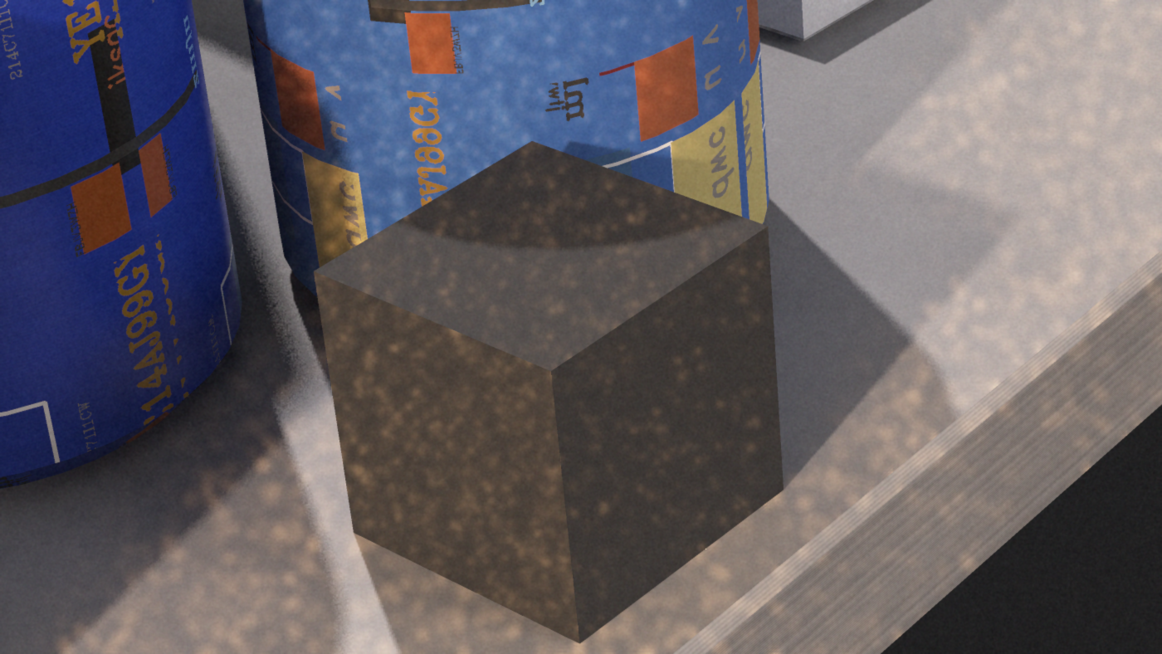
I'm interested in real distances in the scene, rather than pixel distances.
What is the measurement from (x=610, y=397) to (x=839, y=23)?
0.184 m

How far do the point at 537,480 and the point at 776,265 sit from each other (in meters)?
0.104

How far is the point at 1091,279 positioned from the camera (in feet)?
1.592

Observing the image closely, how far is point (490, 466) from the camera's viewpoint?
1.350 ft

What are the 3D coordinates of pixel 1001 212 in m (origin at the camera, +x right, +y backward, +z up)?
(0.070, -0.505, 0.019)

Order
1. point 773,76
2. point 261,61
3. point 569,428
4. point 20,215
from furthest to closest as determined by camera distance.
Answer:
point 773,76 > point 261,61 > point 20,215 > point 569,428

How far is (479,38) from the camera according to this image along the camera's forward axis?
44.6 cm

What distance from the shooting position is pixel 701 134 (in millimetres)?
470

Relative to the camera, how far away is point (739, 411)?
1.404ft

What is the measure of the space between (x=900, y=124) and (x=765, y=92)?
0.028 m

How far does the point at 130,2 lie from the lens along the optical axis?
1.426ft

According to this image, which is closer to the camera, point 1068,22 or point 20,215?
point 20,215

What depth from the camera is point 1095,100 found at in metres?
0.536

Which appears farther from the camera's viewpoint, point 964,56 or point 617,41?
point 964,56

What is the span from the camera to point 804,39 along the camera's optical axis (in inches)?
22.16

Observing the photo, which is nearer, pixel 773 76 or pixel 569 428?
pixel 569 428

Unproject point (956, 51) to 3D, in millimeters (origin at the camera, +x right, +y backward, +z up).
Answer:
(69, -556, 50)

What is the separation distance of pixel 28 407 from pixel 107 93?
4.9cm

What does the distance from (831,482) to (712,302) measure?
0.043 metres

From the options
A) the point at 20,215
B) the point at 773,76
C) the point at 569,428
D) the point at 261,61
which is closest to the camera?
the point at 569,428

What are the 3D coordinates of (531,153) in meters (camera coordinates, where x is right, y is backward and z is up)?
(-0.007, -0.443, 0.025)

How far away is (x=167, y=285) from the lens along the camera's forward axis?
45.6 cm

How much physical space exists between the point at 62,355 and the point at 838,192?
141 millimetres
